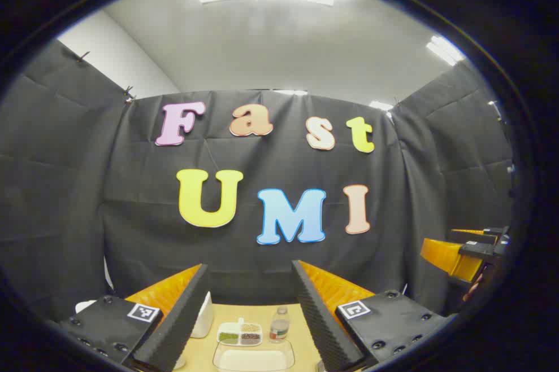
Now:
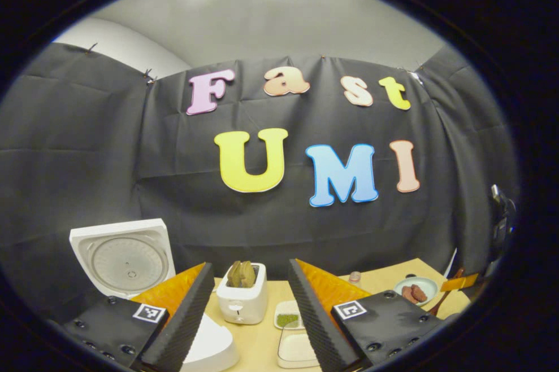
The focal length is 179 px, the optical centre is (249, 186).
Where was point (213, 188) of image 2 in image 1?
[171, 219]
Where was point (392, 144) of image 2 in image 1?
[346, 189]
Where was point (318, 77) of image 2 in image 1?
[284, 117]
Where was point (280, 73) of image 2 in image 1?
[248, 111]
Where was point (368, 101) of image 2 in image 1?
[330, 145]
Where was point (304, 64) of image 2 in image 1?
[274, 103]
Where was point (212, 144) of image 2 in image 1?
[174, 179]
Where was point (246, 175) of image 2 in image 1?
[201, 211]
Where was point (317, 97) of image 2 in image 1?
[279, 140]
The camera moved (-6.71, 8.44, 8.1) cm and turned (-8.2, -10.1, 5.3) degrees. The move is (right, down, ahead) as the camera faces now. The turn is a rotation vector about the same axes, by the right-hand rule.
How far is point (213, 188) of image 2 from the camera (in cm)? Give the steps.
In image 1: (171, 219)
Lens distortion: too large to triangulate
Depth ≈ 87.0 cm
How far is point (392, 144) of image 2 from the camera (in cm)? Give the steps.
In image 1: (346, 189)
Lens distortion: too large to triangulate
Depth ≈ 70.6 cm
